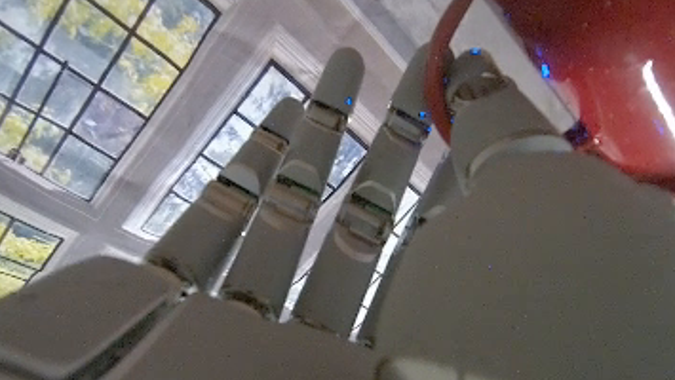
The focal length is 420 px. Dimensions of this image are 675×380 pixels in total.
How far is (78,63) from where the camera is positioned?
413 millimetres

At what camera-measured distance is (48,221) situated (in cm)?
49.7

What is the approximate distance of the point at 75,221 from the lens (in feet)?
1.65

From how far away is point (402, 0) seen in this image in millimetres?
462

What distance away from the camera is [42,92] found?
42.1 cm

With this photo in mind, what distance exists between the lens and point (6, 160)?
45.2cm

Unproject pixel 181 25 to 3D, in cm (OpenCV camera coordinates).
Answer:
(-14.9, -14.3, 41.6)

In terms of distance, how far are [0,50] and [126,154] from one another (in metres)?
0.13

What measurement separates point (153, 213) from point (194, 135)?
0.379 ft

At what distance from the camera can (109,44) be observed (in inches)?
16.14

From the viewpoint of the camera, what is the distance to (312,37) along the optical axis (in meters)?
0.45

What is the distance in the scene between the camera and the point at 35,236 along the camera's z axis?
506 millimetres

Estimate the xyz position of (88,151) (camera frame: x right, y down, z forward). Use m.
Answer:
(-0.270, -0.037, 0.462)

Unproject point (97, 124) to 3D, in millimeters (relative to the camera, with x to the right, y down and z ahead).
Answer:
(-250, -61, 448)
